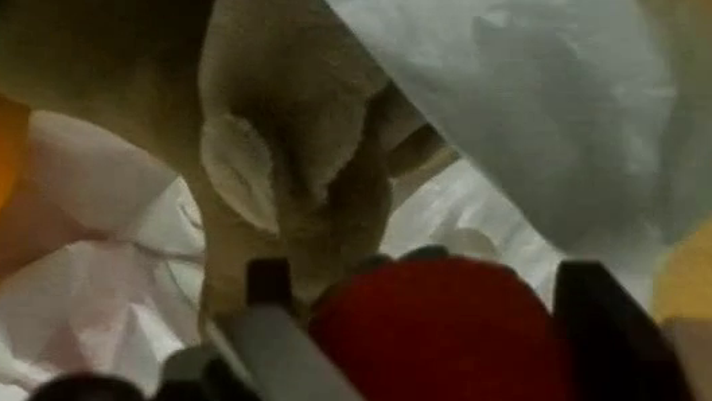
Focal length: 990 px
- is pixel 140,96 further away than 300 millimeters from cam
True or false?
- False.
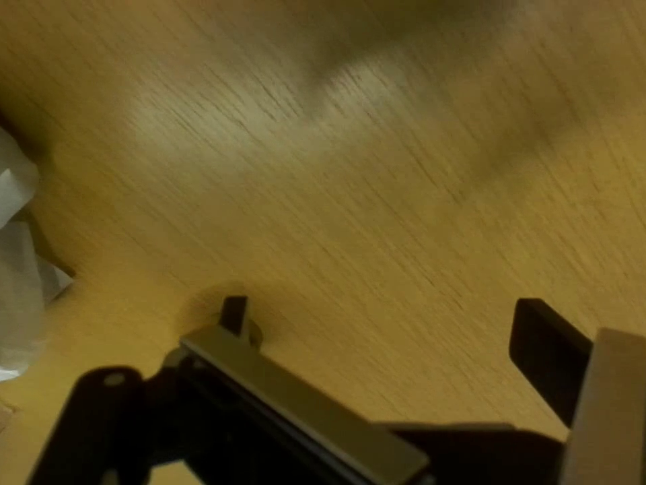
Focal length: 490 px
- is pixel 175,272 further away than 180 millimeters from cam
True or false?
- True.
